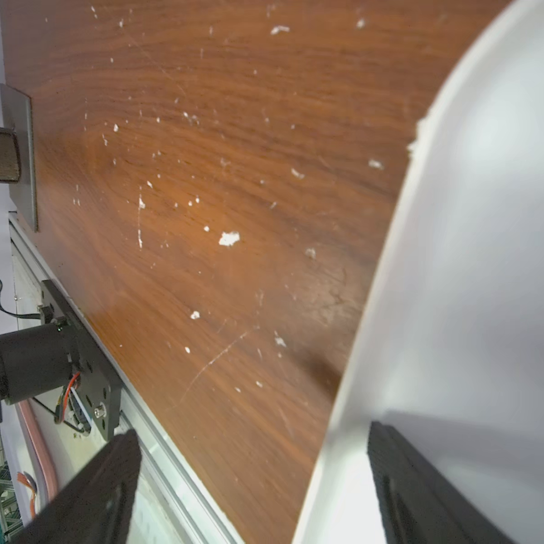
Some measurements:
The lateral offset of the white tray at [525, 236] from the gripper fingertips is 6.2 cm right.
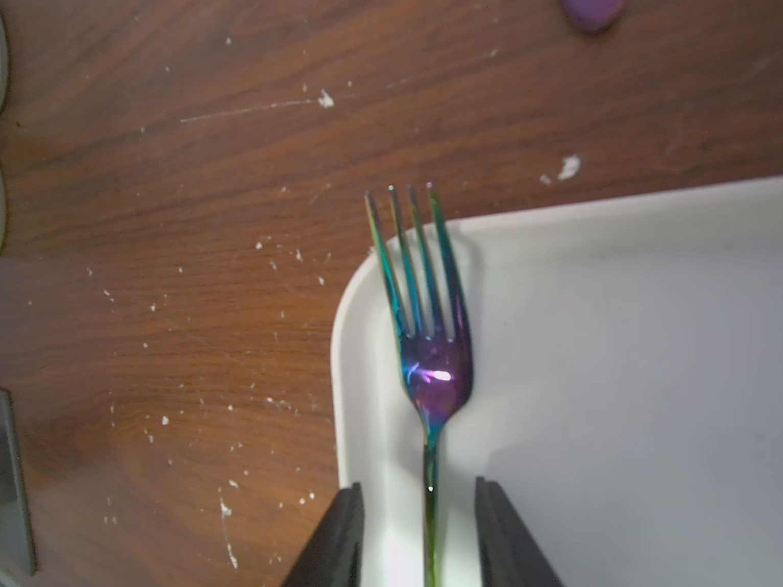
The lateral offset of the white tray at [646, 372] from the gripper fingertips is 5.5 cm right.
